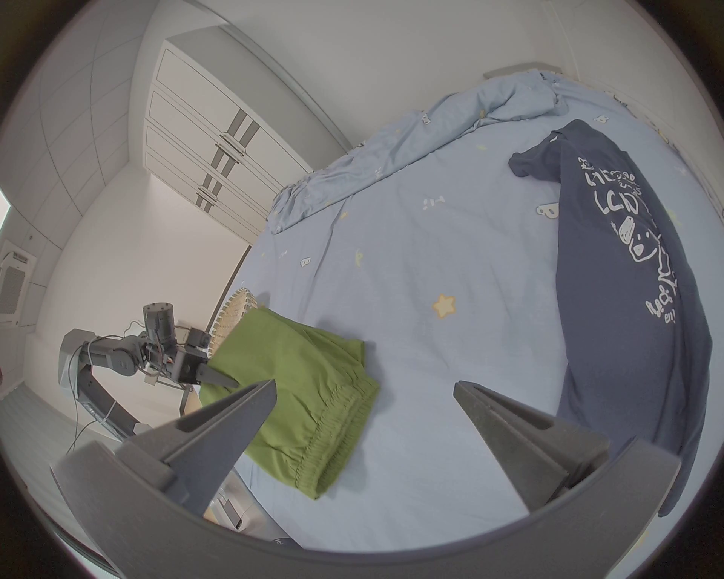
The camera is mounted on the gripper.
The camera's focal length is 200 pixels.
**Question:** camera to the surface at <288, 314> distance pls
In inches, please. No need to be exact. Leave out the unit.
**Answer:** 20

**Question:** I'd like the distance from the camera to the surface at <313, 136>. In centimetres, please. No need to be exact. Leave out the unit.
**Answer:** 119

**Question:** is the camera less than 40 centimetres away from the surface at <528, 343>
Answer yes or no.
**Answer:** Yes.

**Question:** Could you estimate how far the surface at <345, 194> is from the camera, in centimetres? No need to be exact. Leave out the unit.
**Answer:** 67

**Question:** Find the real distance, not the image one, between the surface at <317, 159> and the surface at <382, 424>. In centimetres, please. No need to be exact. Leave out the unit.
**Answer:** 152

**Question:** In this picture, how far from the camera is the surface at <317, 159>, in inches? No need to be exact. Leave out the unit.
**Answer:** 48

